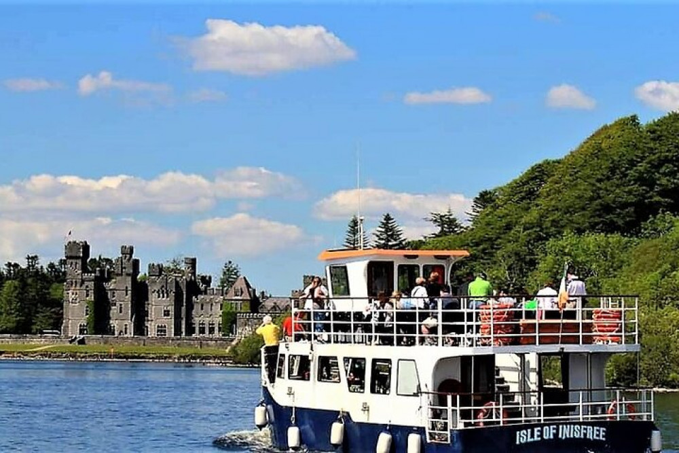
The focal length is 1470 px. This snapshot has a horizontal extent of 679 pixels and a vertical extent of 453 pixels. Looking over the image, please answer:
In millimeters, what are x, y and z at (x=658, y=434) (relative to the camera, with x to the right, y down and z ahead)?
(6454, 4198, 29625)

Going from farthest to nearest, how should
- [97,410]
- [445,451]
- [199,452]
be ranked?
[97,410] → [199,452] → [445,451]

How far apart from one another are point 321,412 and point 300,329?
119 inches

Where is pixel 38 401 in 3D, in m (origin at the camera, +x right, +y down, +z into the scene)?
(-14.59, 8.46, 71.06)

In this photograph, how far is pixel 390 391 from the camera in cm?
3011

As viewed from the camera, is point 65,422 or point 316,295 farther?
point 65,422

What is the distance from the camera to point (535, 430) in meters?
27.7

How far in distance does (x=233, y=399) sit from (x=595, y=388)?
43.8 metres

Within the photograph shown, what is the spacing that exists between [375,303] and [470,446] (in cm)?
511

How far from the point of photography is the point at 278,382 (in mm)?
35281

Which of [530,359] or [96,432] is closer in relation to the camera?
[530,359]

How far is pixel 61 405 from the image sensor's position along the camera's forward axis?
6688 cm

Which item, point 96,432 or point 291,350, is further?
point 96,432

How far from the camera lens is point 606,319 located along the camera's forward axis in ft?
98.7

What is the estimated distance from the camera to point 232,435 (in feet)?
147

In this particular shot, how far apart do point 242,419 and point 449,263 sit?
23.0 m

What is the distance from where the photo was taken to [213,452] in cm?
4084

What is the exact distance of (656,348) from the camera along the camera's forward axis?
73562mm

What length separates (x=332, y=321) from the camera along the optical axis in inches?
1268

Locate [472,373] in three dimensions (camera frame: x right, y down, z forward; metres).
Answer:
(2.66, 2.94, 29.39)

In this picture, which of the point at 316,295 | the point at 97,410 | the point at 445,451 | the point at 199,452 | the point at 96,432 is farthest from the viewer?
the point at 97,410

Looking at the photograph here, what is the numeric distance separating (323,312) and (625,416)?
7759 millimetres

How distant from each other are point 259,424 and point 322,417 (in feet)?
15.5
